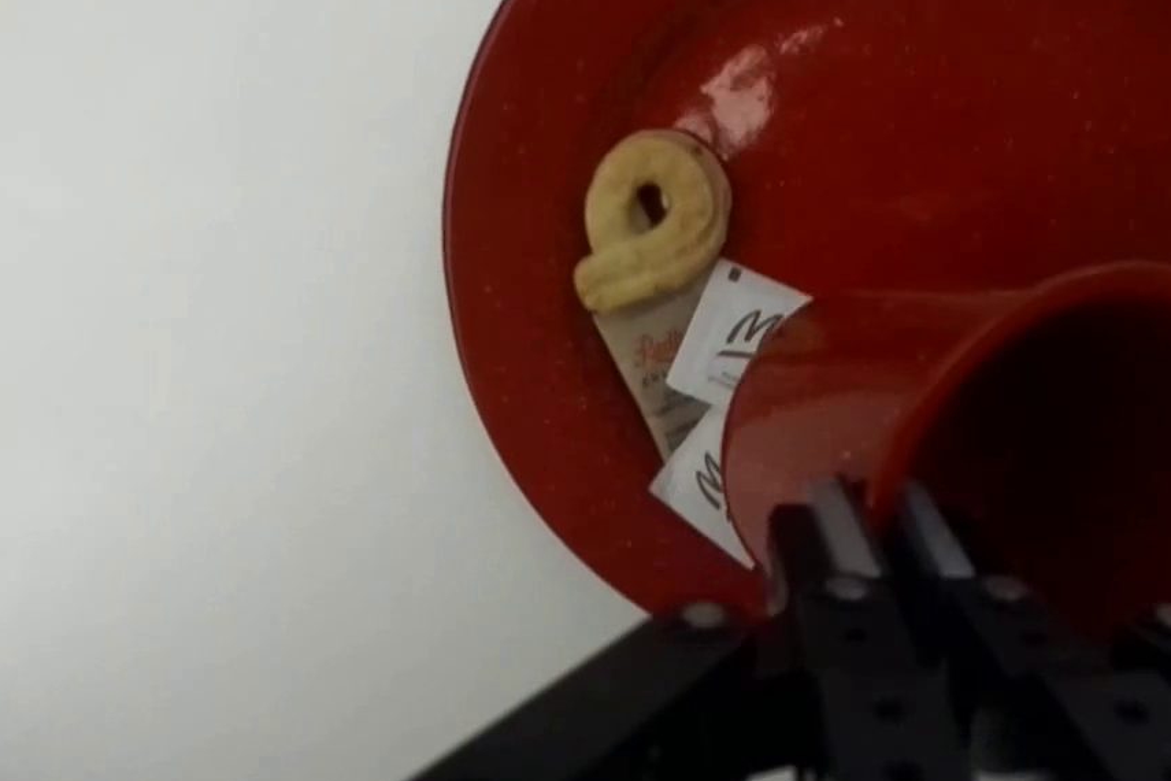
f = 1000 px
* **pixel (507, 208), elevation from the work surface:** 2.4 cm
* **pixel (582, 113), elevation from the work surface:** 1.9 cm
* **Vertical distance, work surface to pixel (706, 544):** 2.5 cm
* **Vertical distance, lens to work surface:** 30.5 cm
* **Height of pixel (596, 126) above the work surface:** 1.7 cm
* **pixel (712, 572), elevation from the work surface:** 2.6 cm
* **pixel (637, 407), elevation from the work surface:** 2.0 cm
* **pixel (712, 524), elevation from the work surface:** 2.5 cm
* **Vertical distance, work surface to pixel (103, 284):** 0.0 cm
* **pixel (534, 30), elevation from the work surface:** 2.5 cm
